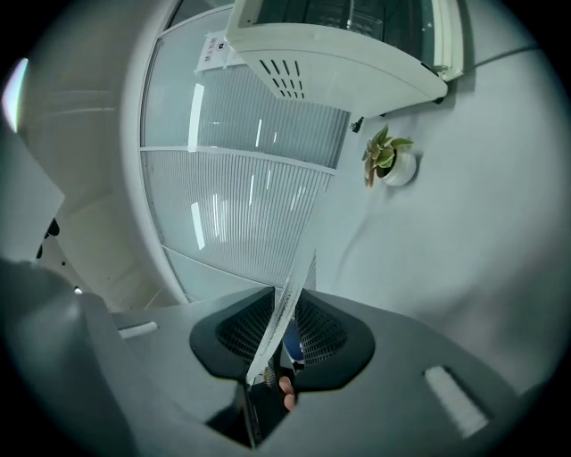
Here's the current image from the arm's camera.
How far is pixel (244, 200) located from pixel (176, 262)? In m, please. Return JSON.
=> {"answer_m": 1.388}
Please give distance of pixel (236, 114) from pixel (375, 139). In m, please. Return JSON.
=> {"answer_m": 0.762}
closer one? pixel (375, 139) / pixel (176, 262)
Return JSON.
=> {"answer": "pixel (375, 139)"}
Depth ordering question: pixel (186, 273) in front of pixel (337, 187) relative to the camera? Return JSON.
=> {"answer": false}
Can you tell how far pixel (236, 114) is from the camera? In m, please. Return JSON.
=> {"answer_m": 0.597}
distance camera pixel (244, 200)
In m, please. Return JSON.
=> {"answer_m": 0.834}
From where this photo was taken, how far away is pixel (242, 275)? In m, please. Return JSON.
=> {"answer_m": 1.205}
